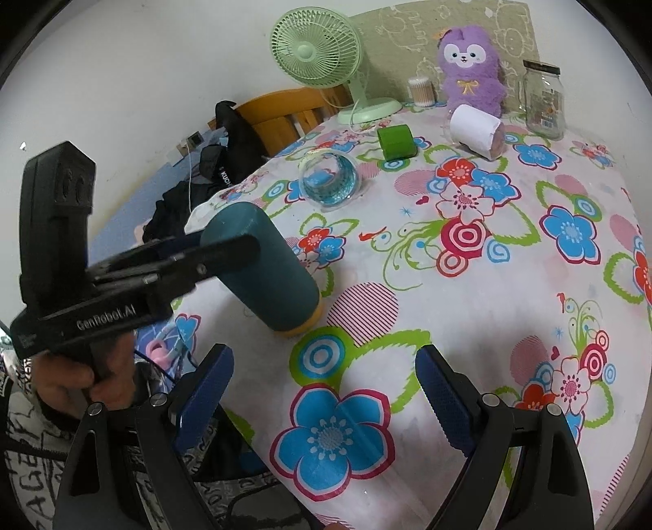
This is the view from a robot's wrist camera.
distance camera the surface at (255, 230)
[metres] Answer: 0.148m
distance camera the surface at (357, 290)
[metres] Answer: 0.221m
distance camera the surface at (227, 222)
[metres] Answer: 0.158m
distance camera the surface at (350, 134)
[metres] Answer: 0.471m
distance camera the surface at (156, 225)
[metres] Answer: 1.016m
